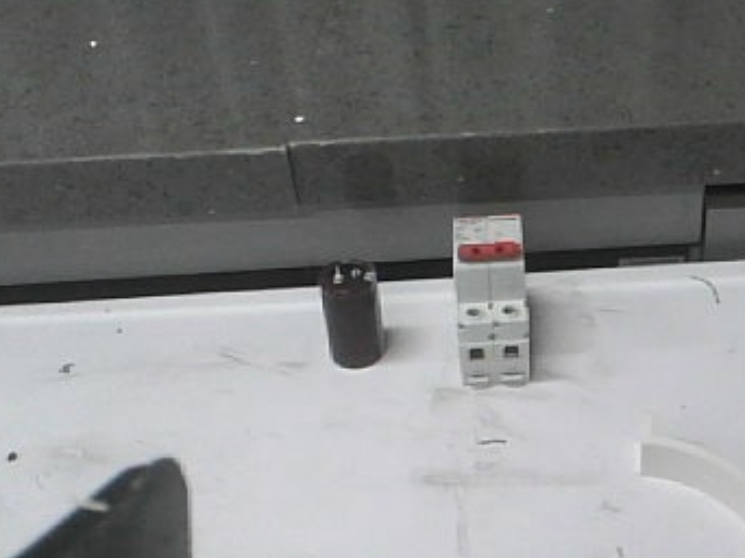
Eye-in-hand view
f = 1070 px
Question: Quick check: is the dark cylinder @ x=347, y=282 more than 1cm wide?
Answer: yes

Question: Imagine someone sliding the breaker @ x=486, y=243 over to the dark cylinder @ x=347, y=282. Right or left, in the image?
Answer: left

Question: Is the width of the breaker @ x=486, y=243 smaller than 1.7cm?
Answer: no

